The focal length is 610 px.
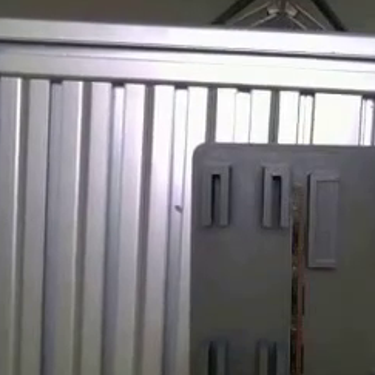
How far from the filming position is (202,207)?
37.0 cm

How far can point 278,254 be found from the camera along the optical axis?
0.378m

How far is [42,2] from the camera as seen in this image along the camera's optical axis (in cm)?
125.1

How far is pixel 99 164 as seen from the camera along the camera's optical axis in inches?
15.60

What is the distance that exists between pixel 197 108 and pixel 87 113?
70 mm

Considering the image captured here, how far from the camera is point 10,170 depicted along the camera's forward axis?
401mm

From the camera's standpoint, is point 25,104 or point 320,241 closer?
point 320,241

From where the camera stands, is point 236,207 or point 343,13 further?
point 343,13

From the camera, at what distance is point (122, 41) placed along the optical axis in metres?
0.392

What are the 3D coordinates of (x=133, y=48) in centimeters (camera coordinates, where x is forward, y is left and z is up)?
(39.5, 3.3, 8.8)

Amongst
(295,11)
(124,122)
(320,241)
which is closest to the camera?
(320,241)

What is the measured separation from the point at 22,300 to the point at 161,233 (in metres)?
0.100

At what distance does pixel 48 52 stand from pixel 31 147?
0.061 metres

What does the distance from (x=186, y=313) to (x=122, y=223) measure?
0.234 ft

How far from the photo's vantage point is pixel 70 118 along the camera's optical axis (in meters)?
0.397

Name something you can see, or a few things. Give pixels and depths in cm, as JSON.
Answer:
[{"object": "grey tray", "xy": [366, 298], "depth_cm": 37.3}]

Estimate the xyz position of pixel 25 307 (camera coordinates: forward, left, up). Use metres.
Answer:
(0.402, 0.104, -0.078)

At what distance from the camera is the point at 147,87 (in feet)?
1.294
